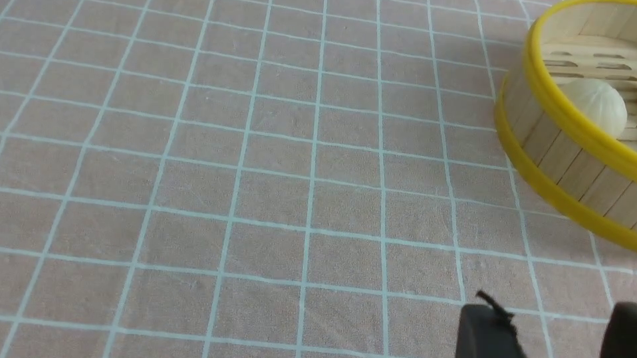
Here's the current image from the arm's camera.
Q: The surface at column 499, row 123 vs the surface at column 292, row 344, which is nearer the lens? Answer in JSON.
A: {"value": "surface at column 292, row 344"}
Q: The surface at column 442, row 8 vs the surface at column 347, row 167, which is nearer the lens? Answer in JSON.
A: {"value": "surface at column 347, row 167"}
Q: Is the separation between the surface at column 424, row 271 and the camera under 90 centimetres? Answer in JSON.
A: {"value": true}
Q: What's the range from the camera to the surface at column 271, row 204, in centimeters? Answer in JSON.
A: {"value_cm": 38.1}
Q: How much distance separates the camera from the surface at column 107, row 93, in centimeters? Answer in JSON.
A: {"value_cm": 42.3}
Q: I'd like to know the distance between the surface at column 271, row 204 and the surface at column 499, row 123. Report lengths in centimeters. Answer in JSON.
A: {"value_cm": 19.6}
